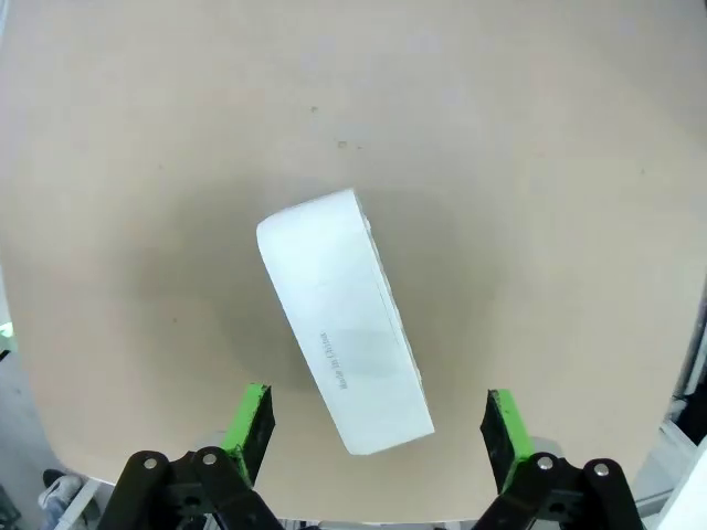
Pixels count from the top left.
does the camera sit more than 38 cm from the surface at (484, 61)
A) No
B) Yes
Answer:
A) No
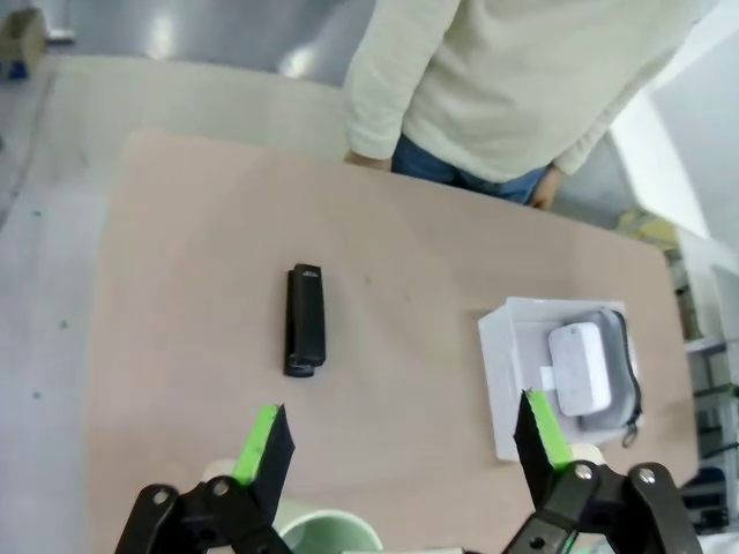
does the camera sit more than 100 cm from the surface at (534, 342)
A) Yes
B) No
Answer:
B) No
